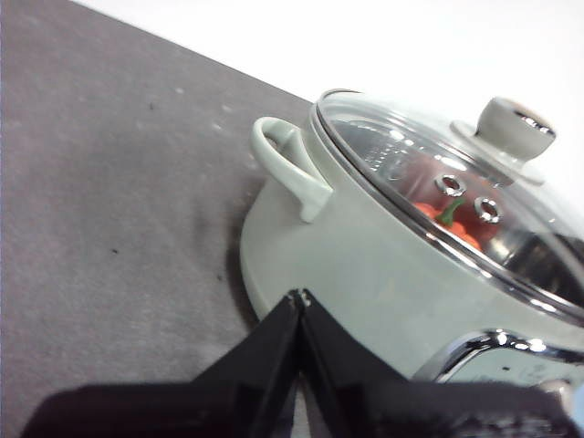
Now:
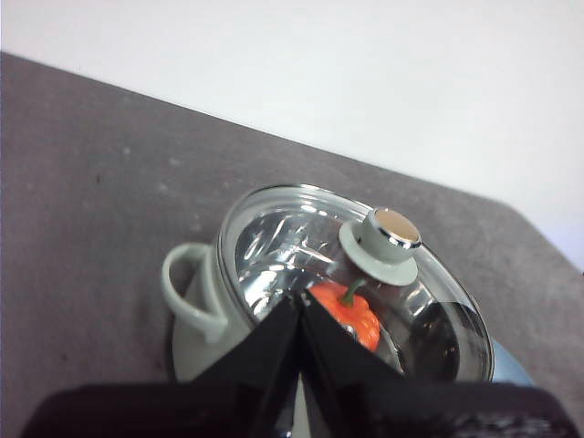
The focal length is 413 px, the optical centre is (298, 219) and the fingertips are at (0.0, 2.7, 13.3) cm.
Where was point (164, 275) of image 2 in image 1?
[256, 131]
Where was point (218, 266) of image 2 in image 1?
[318, 136]
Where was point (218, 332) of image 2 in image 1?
[319, 203]
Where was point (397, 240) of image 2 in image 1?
[534, 121]
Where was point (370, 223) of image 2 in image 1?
[499, 105]
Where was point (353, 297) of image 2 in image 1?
[452, 217]
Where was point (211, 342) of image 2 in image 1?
[308, 217]
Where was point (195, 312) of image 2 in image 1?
[295, 168]
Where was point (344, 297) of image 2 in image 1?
[442, 217]
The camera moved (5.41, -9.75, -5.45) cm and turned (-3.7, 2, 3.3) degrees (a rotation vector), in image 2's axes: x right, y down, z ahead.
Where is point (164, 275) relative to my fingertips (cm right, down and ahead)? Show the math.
Match in image 1: (256, 131)
Lens distortion: small
Without the rotation = (256, 131) rotated by (3.7, -2, -3.3) degrees = (235, 105)
Shift in y = 105 - 275 = -170 px
Pixels from centre = 105 - 219 = -114 px
Depth = (focal length * move down - pixels from centre * move ahead) / shift = (413 * (-9.75) - (-114) * (-5.45)) / (-170) = (-4026.75 - 621.3) / (-170) = -4648.05 / (-170) = 27.3 cm
Right of the camera = (x - centre x) * depth / focal length = (164 - 298) * 27.3 / 413 = -8.9 cm
Down from the camera = (y - centre y) * depth / focal length = (275 - 219) * 27.3 / 413 = 3.7 cm
Offset = (right, down, depth) - fingertips = (-8.9, 3.7, 27.3) - (0.0, 2.7, 13.3) = (-8.9, 1.0, 14.0) cm
Between the fingers? no
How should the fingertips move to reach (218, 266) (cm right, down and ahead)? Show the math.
Match in image 1: (318, 136)
Lens distortion: small
Without the rotation = (318, 136) rotated by (3.7, -2, -3.3) degrees = (298, 107)
Shift in y = 107 - 266 = -159 px
Pixels from centre = 107 - 219 = -112 px
Depth = (focal length * move down - pixels from centre * move ahead) / shift = (413 * (-9.75) - (-112) * (-5.45)) / (-159) = (-4026.75 - 610.4) / (-159) = -4637.15 / (-159) = 29.2 cm
Right of the camera = (x - centre x) * depth / focal length = (218 - 298) * 29.2 / 413 = -5.7 cm
Down from the camera = (y - centre y) * depth / focal length = (266 - 219) * 29.2 / 413 = 3.3 cm
Offset = (right, down, depth) - fingertips = (-5.7, 3.3, 29.2) - (0.0, 2.7, 13.3) = (-5.7, 0.6, 15.9) cm
Between the fingers? no
